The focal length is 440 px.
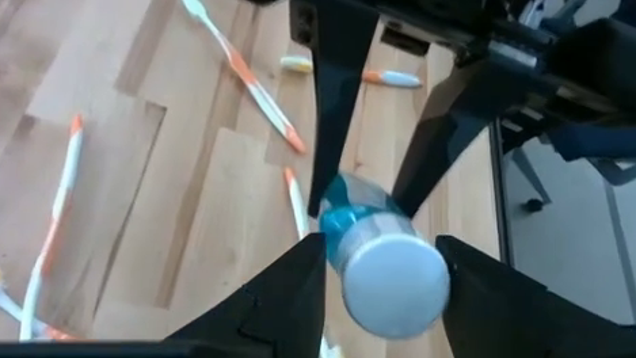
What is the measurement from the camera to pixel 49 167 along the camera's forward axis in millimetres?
310

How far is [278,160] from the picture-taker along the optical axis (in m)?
0.392

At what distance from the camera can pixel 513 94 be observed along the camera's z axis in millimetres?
146

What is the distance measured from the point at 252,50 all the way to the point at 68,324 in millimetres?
276

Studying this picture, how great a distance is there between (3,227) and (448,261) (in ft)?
0.972

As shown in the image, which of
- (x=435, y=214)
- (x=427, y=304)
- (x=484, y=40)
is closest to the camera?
(x=427, y=304)

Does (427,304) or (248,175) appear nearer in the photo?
(427,304)

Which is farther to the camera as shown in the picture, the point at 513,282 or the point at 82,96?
the point at 82,96

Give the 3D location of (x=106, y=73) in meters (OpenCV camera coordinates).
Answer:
(-0.167, -0.083, 0.354)

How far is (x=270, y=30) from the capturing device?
1.470 feet

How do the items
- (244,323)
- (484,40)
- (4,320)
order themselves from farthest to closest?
1. (4,320)
2. (484,40)
3. (244,323)

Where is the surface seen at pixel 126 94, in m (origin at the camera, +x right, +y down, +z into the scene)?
(-0.151, -0.067, 0.355)

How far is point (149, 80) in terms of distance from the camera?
36.8cm

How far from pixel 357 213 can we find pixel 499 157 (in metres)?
0.473

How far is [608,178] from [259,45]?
4.915 ft

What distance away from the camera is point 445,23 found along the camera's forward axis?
0.154 meters

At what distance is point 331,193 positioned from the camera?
148mm

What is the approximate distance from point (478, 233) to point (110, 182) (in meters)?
0.355

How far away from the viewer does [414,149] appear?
0.563ft

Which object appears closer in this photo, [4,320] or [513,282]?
[513,282]

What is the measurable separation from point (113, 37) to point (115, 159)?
11.1 centimetres

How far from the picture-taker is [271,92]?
16.45 inches

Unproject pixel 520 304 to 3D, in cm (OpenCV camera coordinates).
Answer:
(3.2, 2.0, 6.8)
